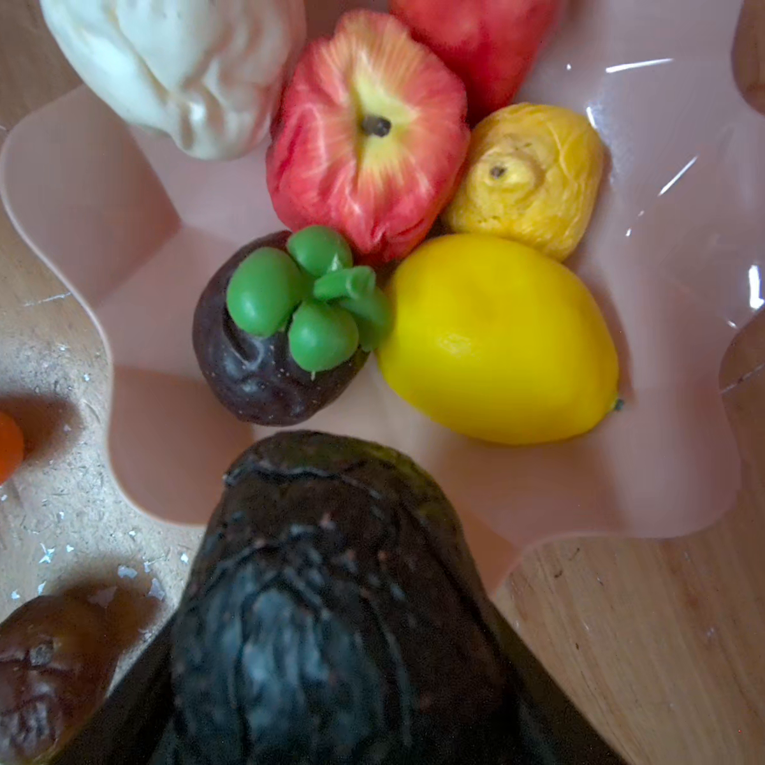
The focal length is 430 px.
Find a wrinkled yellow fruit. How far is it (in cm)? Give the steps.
Position in the image: (528, 175)
Endpoints: (468, 158), (597, 195)
Size in the image = √((597 - 468)² + (195 - 158)²) = 134 px
Real size ≈ 4.5 cm
Distance = focal length · real size / size in the image = 430 · 4.5 / 134 = 14.4 cm
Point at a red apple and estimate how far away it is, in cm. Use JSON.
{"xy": [366, 131], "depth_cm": 12.7}
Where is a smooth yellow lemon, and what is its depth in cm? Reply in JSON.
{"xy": [500, 337], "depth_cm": 12.8}
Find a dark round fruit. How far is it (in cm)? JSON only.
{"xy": [279, 337], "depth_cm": 12.5}
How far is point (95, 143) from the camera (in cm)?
14.9
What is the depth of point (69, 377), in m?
0.199
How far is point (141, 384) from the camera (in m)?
0.150
